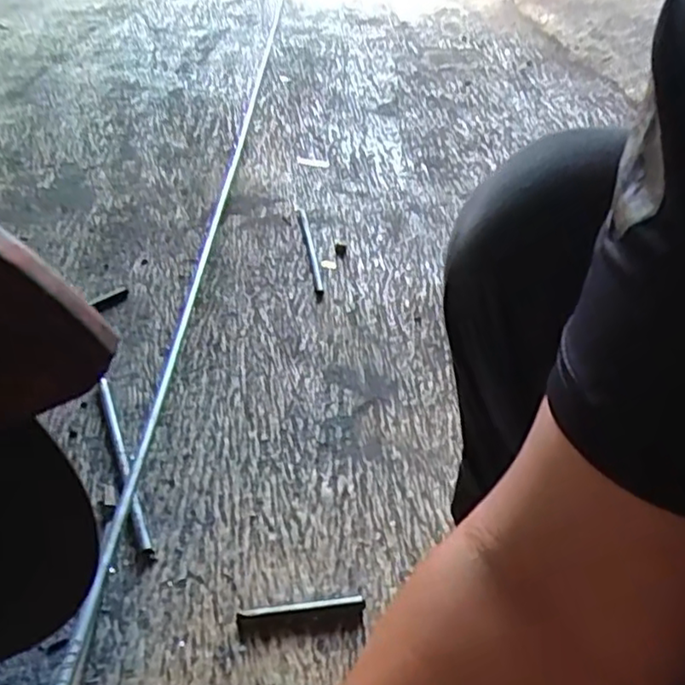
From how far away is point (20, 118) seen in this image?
4.783 ft

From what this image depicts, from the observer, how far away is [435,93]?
1.639 meters

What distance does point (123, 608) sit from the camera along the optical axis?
0.588 metres

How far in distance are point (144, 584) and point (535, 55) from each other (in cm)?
185.1

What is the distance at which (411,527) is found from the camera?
0.673m

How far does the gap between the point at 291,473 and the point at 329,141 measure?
33.56 inches

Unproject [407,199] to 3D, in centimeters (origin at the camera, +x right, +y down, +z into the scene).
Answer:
(11.7, -25.6, 121.0)

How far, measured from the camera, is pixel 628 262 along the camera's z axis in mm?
219

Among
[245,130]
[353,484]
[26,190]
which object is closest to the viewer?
[353,484]

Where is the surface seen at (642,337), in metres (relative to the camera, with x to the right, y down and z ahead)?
(0.095, -0.001, 0.214)

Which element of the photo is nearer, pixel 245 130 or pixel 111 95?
pixel 245 130

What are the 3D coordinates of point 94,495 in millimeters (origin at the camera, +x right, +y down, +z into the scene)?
(-251, 155, 684)

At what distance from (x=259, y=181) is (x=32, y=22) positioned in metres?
1.393

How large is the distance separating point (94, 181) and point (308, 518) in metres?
0.823

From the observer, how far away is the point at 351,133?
1.399 m

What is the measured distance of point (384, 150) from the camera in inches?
53.17

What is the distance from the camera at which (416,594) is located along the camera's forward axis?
283 millimetres

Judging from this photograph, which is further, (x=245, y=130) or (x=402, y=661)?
(x=245, y=130)

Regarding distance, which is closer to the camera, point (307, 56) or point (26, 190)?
point (26, 190)

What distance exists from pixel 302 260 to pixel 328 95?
706mm

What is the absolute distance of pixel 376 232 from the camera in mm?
1111

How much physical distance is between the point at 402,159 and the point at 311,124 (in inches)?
9.21

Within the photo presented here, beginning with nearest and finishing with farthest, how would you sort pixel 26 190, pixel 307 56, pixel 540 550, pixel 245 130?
pixel 540 550
pixel 26 190
pixel 245 130
pixel 307 56
